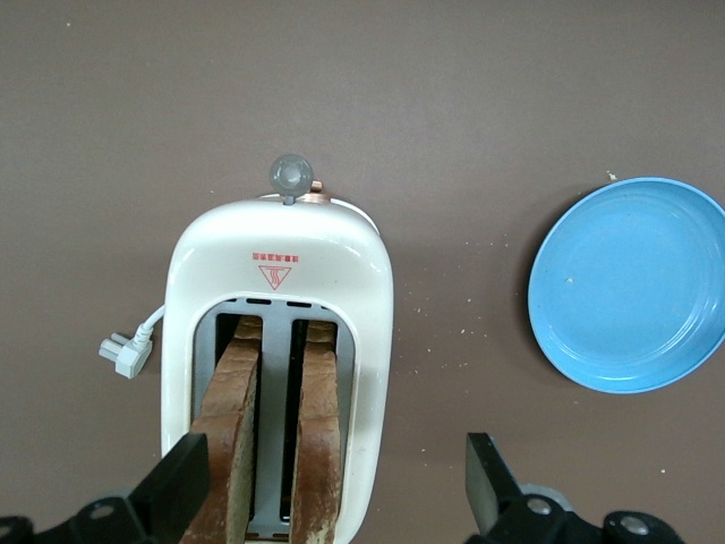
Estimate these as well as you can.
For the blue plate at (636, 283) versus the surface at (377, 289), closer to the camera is the surface at (377, 289).
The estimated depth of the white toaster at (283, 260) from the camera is 0.229 m.
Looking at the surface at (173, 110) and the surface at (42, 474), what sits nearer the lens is the surface at (173, 110).
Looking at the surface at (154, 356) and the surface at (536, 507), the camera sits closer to the surface at (536, 507).
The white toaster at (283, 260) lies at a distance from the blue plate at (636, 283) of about 0.344 m.
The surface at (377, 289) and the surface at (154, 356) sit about 0.266 m from each other.
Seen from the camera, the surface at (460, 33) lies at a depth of 0.365 m.
